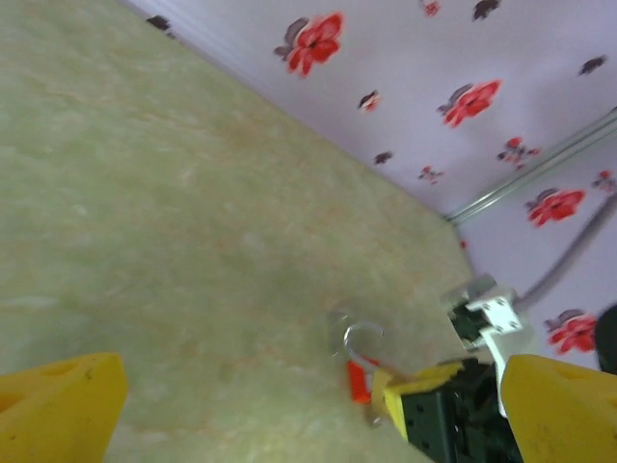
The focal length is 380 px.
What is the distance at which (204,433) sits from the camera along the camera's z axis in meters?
0.286

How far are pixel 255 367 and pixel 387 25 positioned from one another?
546mm

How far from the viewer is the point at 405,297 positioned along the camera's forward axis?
2.000 feet

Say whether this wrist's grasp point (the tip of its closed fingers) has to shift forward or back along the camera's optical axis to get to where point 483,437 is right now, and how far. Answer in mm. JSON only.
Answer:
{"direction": "forward", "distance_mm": 130}

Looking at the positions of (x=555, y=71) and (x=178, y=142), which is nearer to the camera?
(x=178, y=142)

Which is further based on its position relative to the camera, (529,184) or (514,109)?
(529,184)

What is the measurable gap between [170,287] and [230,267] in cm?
7.4

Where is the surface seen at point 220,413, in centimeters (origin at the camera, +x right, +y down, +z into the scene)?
(-7.1, 14.6, 30.3)

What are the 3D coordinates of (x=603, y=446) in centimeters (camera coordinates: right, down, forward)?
(5.0, 3.6, 6.4)

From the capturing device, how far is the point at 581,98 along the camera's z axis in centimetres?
75.4

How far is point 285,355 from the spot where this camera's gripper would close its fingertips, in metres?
0.301

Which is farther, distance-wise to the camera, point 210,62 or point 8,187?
point 210,62

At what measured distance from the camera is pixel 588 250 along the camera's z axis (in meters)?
0.762

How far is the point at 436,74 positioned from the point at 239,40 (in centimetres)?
35.0

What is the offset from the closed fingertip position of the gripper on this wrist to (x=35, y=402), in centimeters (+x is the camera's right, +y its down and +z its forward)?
(-4.9, 0.1, -2.9)

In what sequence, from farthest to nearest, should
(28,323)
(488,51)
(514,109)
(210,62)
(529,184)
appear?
1. (529,184)
2. (514,109)
3. (488,51)
4. (210,62)
5. (28,323)

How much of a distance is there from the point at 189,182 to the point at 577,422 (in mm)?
399

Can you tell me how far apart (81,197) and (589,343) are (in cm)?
85.8

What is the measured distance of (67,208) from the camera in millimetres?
305

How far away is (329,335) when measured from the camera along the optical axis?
439mm

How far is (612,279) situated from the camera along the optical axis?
2.353 ft

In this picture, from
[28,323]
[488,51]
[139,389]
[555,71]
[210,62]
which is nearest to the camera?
[28,323]

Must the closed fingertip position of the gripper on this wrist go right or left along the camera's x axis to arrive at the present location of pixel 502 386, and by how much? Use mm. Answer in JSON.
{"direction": "right", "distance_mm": 48}

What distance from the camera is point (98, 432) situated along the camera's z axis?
0.275 ft

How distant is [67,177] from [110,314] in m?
0.127

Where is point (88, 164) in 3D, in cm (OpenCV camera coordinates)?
(-19.9, -6.0, 34.0)

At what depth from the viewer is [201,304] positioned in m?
0.344
